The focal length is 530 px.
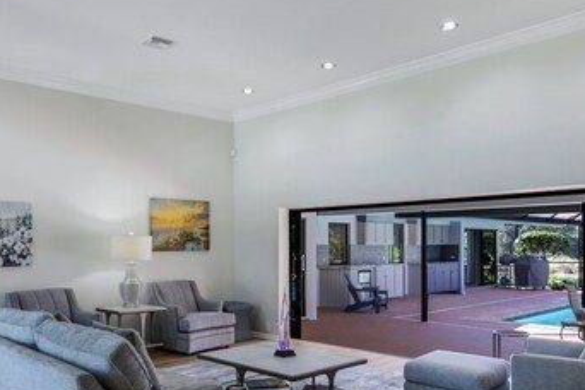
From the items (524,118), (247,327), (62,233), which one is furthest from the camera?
(247,327)

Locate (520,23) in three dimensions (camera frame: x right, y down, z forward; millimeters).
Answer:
(2151, -1596, 5310)

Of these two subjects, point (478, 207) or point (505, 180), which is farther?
point (478, 207)

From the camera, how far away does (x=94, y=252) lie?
22.1ft

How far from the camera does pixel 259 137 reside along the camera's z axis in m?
8.24

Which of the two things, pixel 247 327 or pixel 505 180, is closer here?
pixel 505 180

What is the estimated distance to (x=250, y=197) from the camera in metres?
8.25

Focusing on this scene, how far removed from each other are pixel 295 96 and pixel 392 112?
1.61 m

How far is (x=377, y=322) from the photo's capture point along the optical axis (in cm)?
986

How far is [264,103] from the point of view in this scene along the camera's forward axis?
26.3 ft

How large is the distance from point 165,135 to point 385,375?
14.9ft

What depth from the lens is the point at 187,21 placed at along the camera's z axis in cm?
508

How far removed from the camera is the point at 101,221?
6869 mm

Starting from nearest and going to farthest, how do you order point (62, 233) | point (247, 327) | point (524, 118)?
point (524, 118), point (62, 233), point (247, 327)

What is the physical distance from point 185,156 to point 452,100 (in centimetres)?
387

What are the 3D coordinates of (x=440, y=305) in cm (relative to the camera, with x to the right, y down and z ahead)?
(346, 261, 1225)

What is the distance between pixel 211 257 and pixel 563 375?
18.0 feet

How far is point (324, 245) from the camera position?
1273 centimetres

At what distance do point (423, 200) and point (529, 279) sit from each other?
39.3 feet

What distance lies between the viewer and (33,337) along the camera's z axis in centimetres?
323

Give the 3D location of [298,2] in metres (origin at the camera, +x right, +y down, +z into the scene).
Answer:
(0.04, -1.63, 4.75)

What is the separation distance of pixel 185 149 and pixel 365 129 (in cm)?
274

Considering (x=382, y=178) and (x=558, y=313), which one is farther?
(x=558, y=313)
